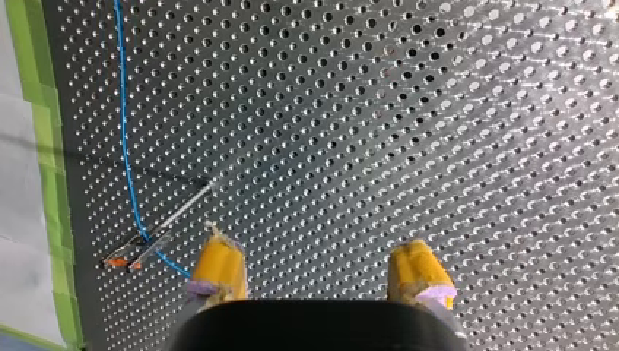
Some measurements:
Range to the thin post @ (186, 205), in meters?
Estimated at 0.464 meters.
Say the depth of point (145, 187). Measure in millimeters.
Somewhere near 541 millimeters.
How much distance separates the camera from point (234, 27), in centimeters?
Around 42.7 centimeters.
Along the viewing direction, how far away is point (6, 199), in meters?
It's roughly 0.626 meters from the lens.
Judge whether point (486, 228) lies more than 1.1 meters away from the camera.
No
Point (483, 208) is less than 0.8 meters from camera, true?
Yes
